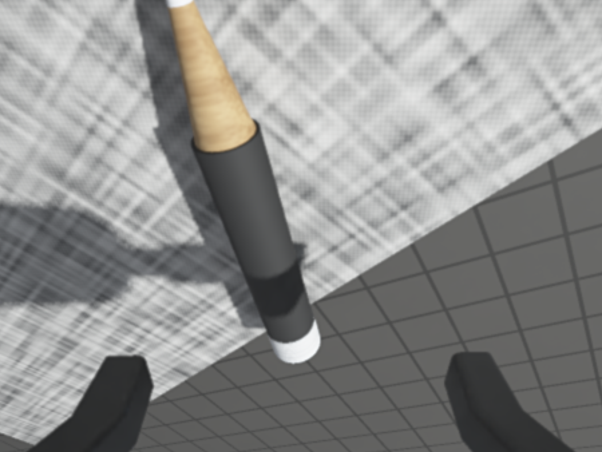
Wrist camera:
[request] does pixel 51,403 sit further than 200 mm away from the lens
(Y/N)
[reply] Y
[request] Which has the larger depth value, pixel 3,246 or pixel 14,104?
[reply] pixel 3,246
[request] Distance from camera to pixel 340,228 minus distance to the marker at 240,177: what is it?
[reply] 31 mm
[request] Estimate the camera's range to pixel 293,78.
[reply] 117 mm
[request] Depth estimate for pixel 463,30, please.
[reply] 105 mm
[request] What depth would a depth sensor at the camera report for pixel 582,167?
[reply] 125 mm
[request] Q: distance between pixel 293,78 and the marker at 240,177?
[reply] 28 mm
